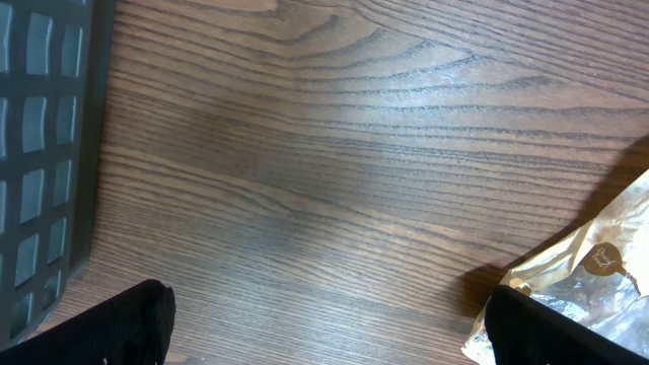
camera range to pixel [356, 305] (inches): 10.3
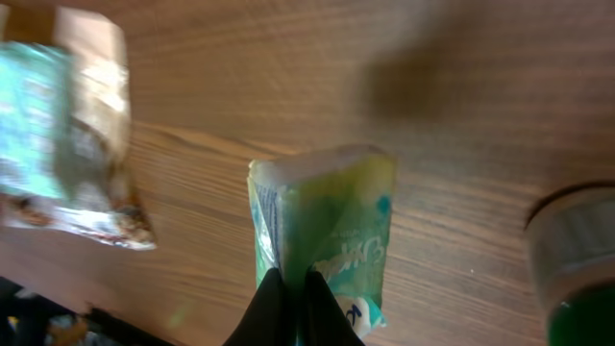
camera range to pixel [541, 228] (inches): 6.2
